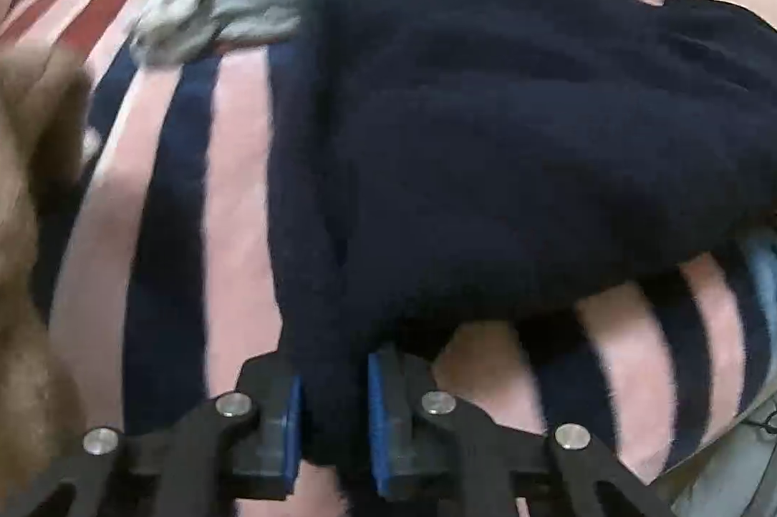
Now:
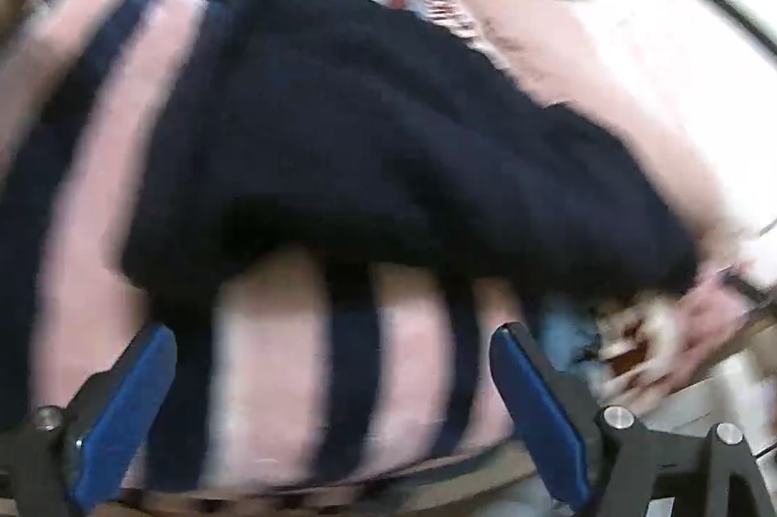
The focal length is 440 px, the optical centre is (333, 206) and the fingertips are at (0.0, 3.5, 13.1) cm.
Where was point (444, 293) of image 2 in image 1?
[650, 302]
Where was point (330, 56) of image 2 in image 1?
[427, 66]
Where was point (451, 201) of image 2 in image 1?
[633, 195]
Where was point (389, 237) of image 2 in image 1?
[580, 276]
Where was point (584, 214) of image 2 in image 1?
[762, 136]
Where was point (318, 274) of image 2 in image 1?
[513, 345]
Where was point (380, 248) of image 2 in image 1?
[574, 290]
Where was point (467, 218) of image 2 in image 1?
[657, 207]
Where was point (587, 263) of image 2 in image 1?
out of view
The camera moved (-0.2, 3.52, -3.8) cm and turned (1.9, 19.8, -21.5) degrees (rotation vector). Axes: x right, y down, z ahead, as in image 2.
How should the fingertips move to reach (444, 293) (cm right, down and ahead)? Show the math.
Match in image 1: (650, 302)
Lens distortion: too large to triangulate
Depth by eye ≈ 21.6 cm
Right of the camera ≈ 5.6 cm
Down from the camera ≈ 4.4 cm
From the fingertips = (right, down, depth) - fingertips = (5.6, 4.4, 21.6) - (0.0, 3.5, 13.1) = (5.6, 0.9, 8.5) cm
Would closing now pinch that exact spot? no
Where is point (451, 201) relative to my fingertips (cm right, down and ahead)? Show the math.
Match in image 1: (633, 195)
Lens distortion: too large to triangulate
Depth by eye ≈ 19.4 cm
Right of the camera = (x - centre x) · depth / focal length = (451 - 333) · 19.4 / 440 = 5.2 cm
Down from the camera = (y - centre y) · depth / focal length = (201 - 206) · 19.4 / 440 = -0.2 cm
From the fingertips = (right, down, depth) - fingertips = (5.2, -0.2, 19.4) - (0.0, 3.5, 13.1) = (5.2, -3.7, 6.3) cm
Would closing now pinch that exact spot? no
